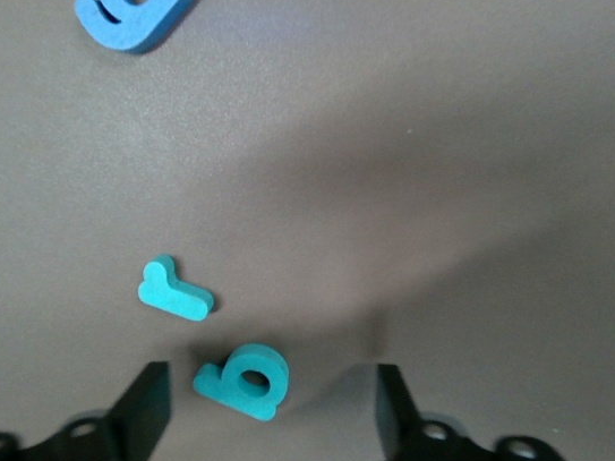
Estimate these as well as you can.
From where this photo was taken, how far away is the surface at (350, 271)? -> It's roughly 15.5 centimetres from the lens.
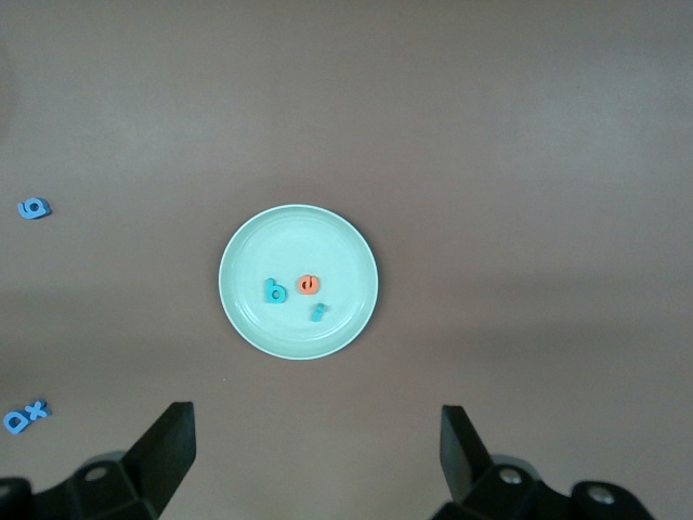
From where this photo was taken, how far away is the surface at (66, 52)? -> It's roughly 50.3 centimetres from the lens.
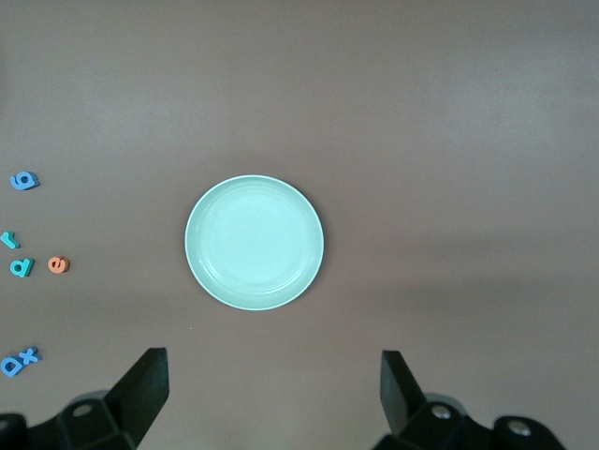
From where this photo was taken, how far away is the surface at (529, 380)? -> It's roughly 57.0 centimetres from the lens.
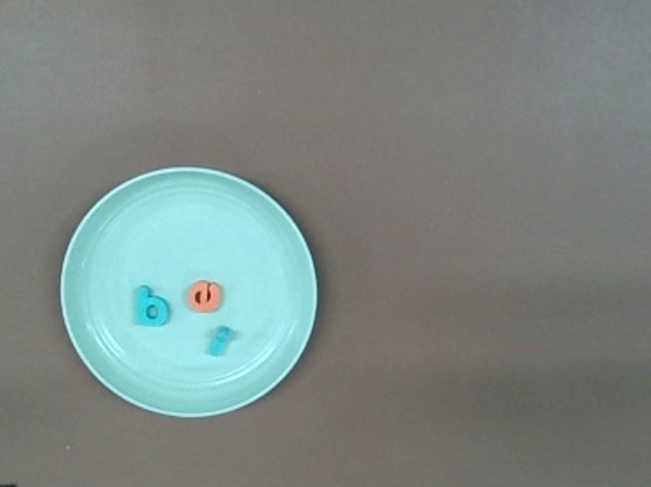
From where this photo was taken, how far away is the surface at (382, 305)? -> It's roughly 54.9 centimetres from the lens.
